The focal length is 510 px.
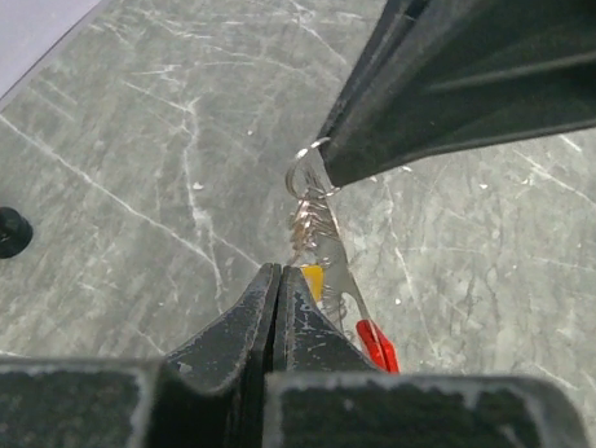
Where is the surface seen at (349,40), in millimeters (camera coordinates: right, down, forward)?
(57, -202, 556)

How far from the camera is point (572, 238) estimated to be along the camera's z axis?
396 mm

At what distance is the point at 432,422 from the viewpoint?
0.108ft

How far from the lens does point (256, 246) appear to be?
0.417 m

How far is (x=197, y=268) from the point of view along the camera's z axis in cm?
41.0

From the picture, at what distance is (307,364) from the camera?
0.081 m

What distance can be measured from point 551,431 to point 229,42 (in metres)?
0.588

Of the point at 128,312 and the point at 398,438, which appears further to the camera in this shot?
the point at 128,312

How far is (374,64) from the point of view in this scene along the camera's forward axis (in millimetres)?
127

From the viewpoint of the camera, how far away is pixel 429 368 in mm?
350

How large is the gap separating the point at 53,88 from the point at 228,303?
0.337 metres

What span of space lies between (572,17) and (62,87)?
546 mm

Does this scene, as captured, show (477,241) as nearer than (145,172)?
Yes

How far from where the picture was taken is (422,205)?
1.397ft

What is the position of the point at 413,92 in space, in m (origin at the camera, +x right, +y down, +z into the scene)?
(0.028, -0.032, 0.124)

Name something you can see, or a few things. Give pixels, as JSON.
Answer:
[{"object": "small silvery ring", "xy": [305, 171]}, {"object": "tan-gold key", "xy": [312, 281]}, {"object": "keyring", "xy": [327, 245]}]

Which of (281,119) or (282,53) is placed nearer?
(281,119)

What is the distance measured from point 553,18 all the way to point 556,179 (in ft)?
1.143
